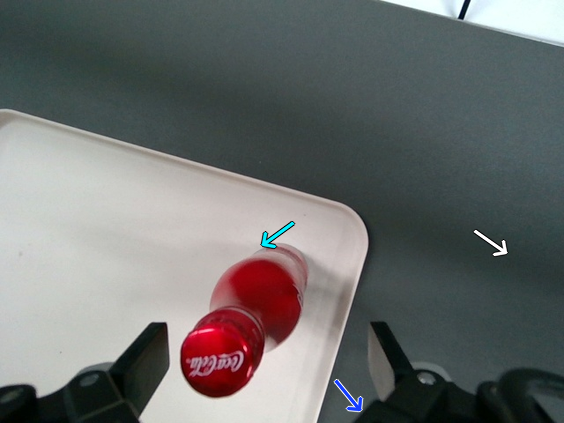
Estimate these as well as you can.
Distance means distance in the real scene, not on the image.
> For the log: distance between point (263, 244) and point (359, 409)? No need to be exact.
17 cm
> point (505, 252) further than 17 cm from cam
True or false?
true
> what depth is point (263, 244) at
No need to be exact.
30 cm
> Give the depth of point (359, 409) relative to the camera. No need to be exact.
30 cm
